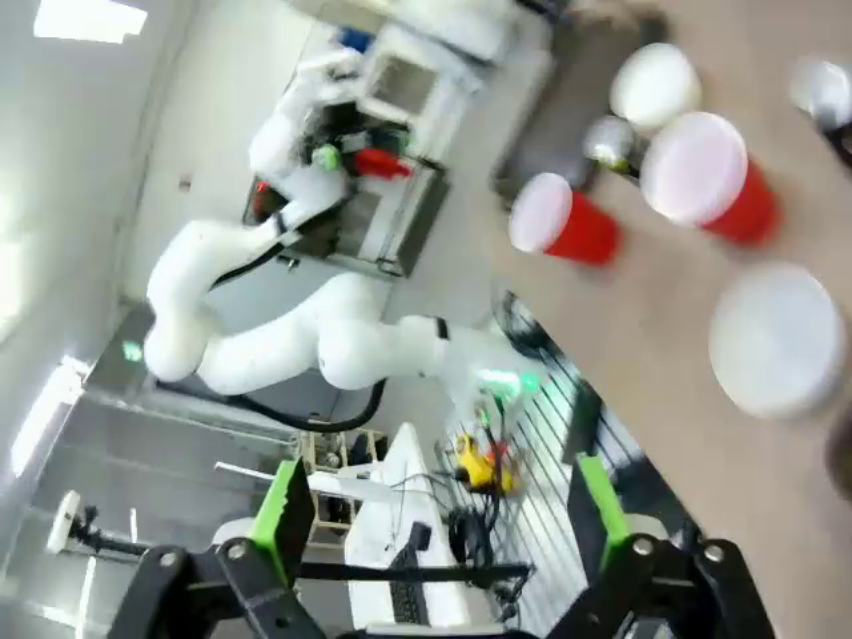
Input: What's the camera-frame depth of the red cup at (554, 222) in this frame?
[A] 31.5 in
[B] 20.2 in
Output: [B]
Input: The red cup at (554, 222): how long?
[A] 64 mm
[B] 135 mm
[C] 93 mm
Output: [B]
